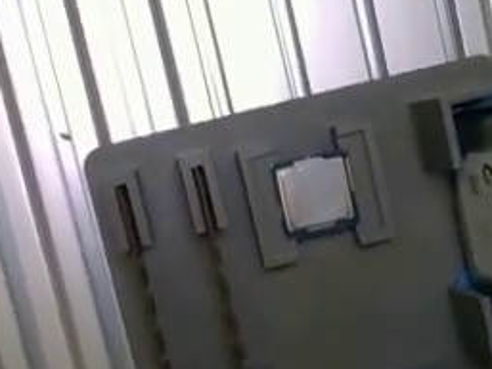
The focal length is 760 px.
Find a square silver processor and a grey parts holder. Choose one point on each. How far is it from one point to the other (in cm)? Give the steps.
Square silver processor: pixel (314, 184), depth ≈ 35.6 cm
Grey parts holder: pixel (284, 241), depth ≈ 36.1 cm
Offset across the image ≈ 3.0 cm
Depth offset = 36.1 − 35.6 = 0.5 cm
Total distance = √(offset across the image² + depth offset²) = √(3.0² + 0.5²) = 3.0 cm
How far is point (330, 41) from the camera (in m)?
0.368
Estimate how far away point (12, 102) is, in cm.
36.8
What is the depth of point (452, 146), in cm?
33.1
